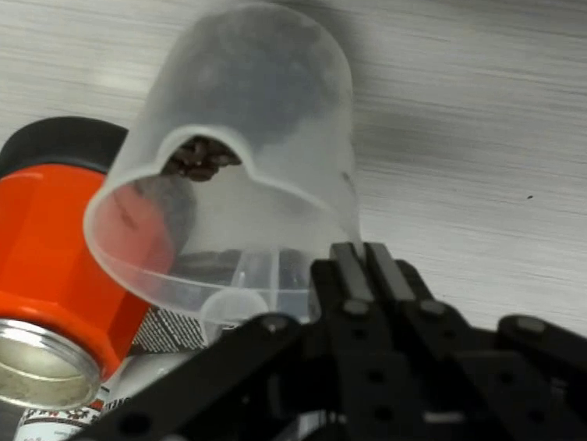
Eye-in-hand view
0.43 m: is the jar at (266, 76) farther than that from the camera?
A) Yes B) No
B
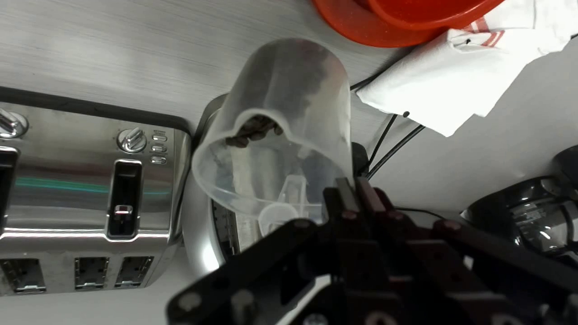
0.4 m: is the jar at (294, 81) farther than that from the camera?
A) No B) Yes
A
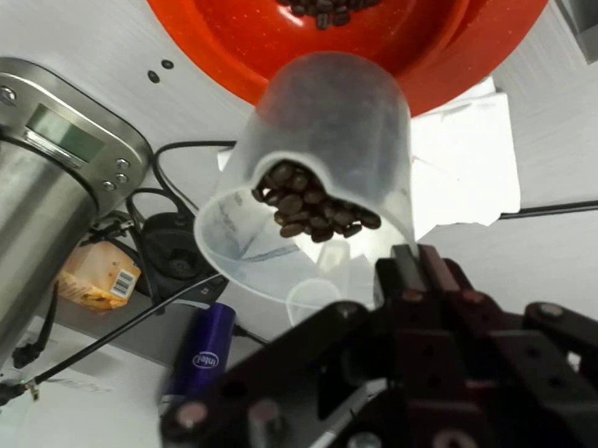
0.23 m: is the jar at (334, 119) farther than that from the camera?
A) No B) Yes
A
